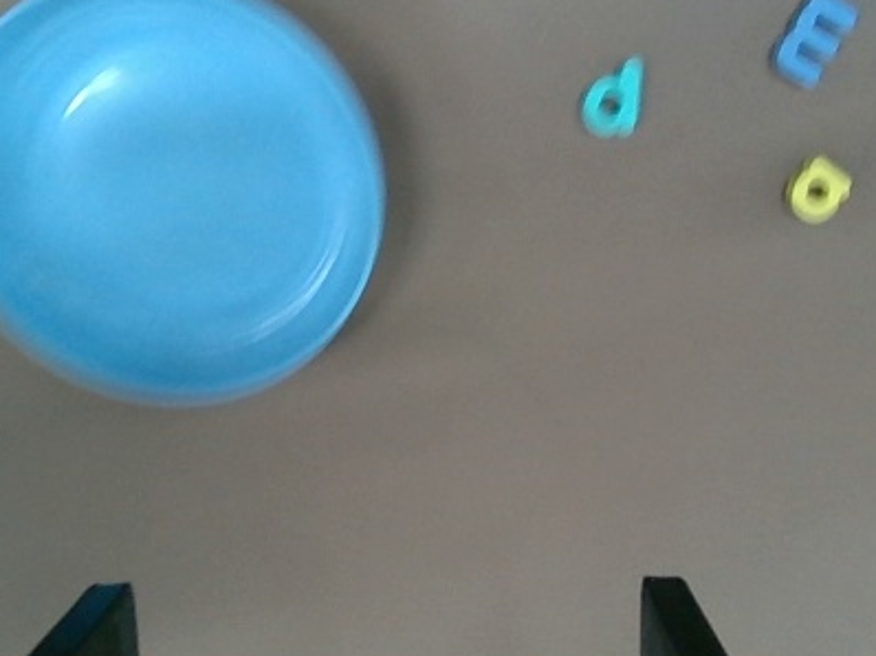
What distance is the blue plate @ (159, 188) from the robot's fingertips? Round it. -> approx 29 centimeters
